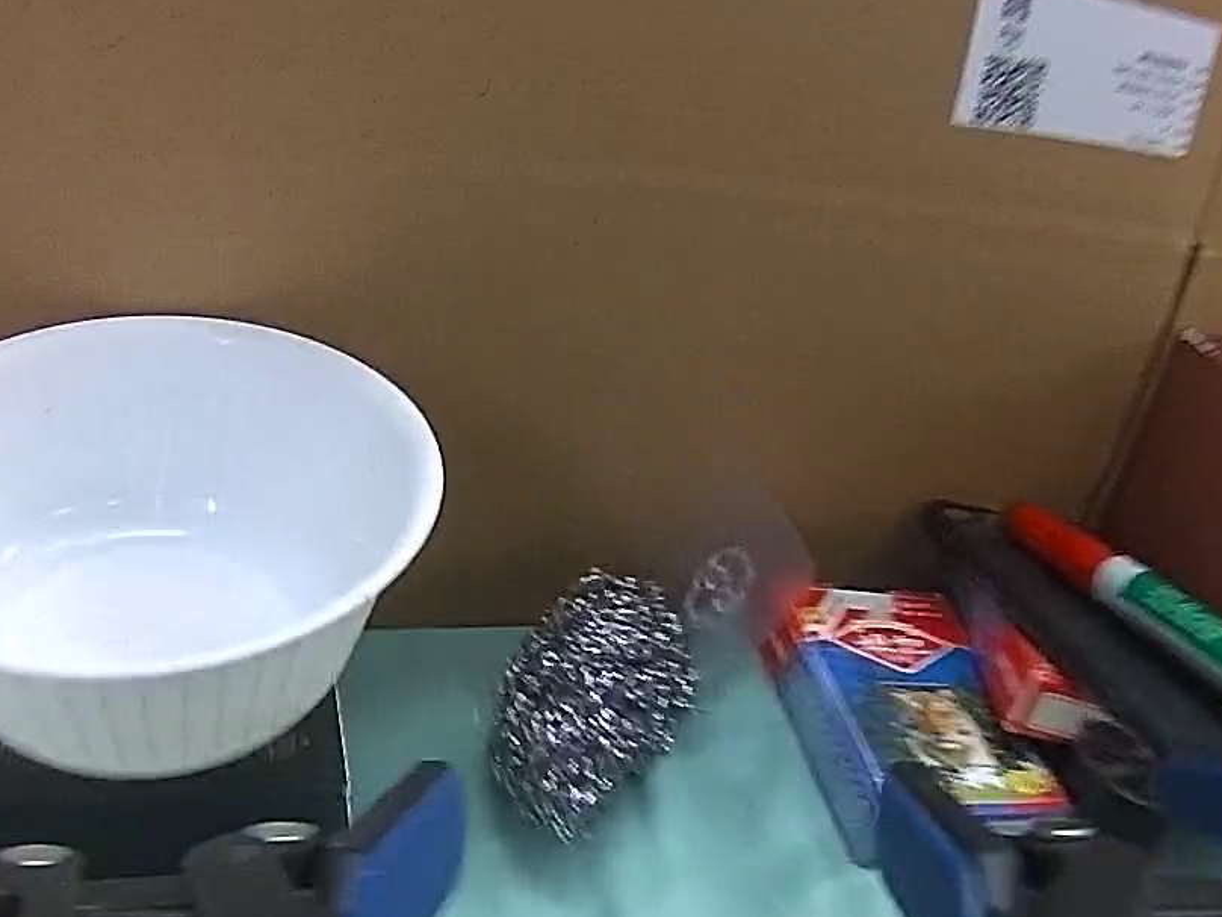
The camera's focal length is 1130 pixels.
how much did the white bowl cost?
Can't tell the bowl's price from a photo.

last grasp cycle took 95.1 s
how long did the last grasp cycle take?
The last grasp cycle took 95.1 s.

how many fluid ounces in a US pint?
There are 16 US fluid ounces in a US pint.

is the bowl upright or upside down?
It's upright, with its open side facing up.

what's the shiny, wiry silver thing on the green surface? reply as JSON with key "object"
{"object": "metal scourer"}

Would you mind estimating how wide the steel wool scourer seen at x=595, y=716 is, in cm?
4.2 centimeters

